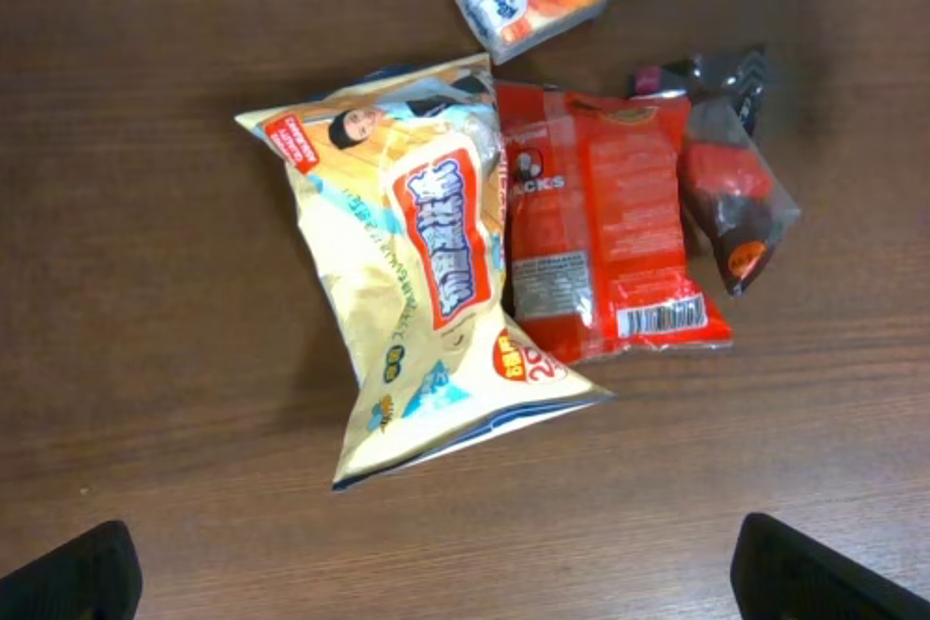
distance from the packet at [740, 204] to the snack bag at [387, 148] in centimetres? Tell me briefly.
Looks like 19.4 cm.

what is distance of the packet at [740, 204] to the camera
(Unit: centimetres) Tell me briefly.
Around 32.9 cm.

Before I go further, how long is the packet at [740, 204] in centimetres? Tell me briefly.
Best guess, 9.4 cm.

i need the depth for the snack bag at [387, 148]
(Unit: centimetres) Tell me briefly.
Approximately 28.4 cm.

